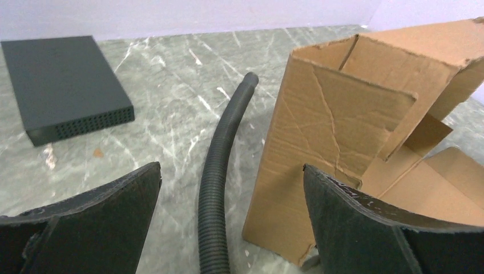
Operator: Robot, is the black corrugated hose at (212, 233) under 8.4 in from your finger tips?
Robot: yes
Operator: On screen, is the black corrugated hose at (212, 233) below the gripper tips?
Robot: yes
